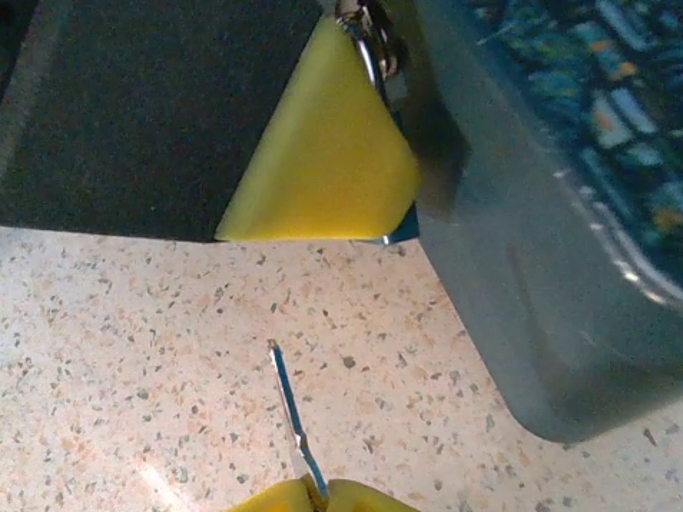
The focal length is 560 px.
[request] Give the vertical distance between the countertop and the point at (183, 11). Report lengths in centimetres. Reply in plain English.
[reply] The point at (183, 11) is 10.9 centimeters above the countertop.
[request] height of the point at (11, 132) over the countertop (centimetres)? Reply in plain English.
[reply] The point at (11, 132) is 11.2 centimeters above the countertop.
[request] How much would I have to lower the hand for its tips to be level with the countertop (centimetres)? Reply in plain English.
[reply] To bring its tips level with the countertop, the hand must descend 6.2 centimeters.
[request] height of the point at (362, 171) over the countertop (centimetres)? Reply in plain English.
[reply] The point at (362, 171) is 7.6 centimeters above the countertop.
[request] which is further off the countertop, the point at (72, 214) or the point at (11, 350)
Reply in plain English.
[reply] The one that's higher is the point at (72, 214).
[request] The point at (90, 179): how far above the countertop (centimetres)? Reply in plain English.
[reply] Relative to the countertop, the height of the point at (90, 179) is 10.4 centimeters.
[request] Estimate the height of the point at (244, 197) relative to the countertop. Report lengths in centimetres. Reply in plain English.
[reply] The point at (244, 197) is 9.1 centimeters above the countertop.
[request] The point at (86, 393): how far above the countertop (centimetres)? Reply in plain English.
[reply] Relative to the countertop, the height of the point at (86, 393) is 0.0 centimeters.
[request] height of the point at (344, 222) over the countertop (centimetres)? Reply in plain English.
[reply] Relative to the countertop, the height of the point at (344, 222) is 7.2 centimeters.
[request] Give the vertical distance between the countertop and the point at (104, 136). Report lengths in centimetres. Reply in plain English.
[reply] Relative to the countertop, the height of the point at (104, 136) is 10.6 centimeters.
